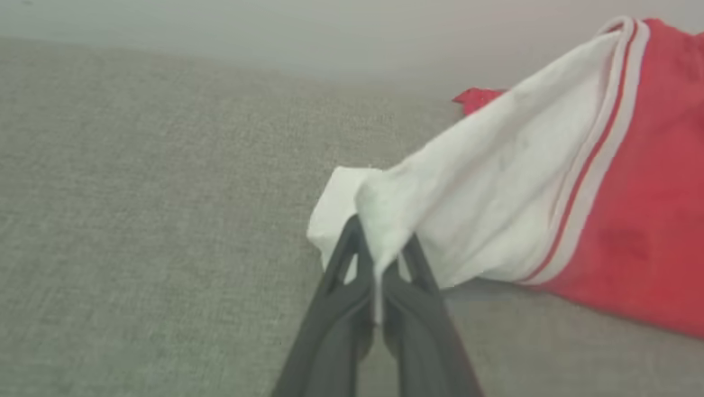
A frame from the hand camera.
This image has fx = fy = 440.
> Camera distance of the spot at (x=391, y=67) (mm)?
about 426 millimeters
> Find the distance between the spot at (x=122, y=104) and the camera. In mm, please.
about 265 millimeters
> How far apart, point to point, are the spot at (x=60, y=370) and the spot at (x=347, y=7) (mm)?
about 343 millimeters
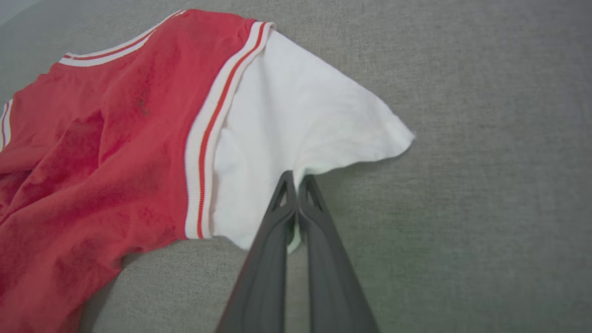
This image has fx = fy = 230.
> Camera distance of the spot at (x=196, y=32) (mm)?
about 168 millimeters
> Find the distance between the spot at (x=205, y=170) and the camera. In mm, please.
about 140 millimeters
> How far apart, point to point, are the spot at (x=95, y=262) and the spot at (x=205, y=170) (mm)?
about 109 millimeters
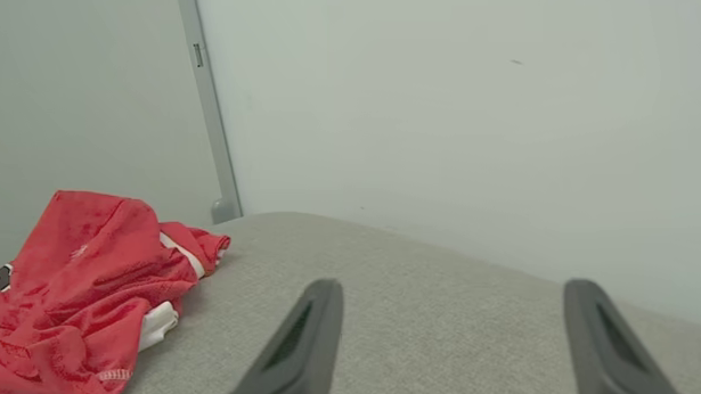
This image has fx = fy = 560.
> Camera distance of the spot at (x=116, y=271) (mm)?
about 441 millimeters
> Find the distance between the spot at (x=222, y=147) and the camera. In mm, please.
about 1066 millimeters
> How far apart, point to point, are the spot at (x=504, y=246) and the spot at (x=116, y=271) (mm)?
about 422 millimeters
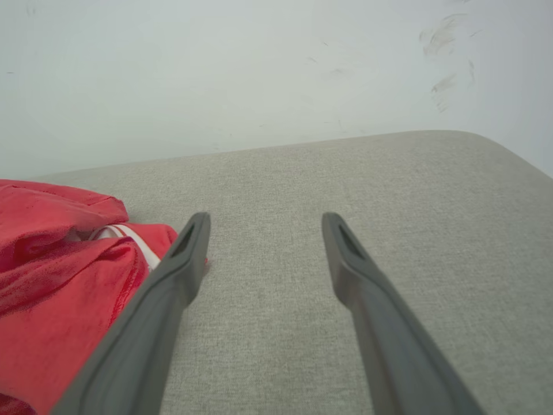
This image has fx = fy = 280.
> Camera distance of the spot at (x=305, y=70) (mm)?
about 533 millimeters
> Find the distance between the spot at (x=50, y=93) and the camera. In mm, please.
about 532 millimeters
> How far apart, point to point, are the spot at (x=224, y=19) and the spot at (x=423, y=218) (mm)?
about 458 millimeters
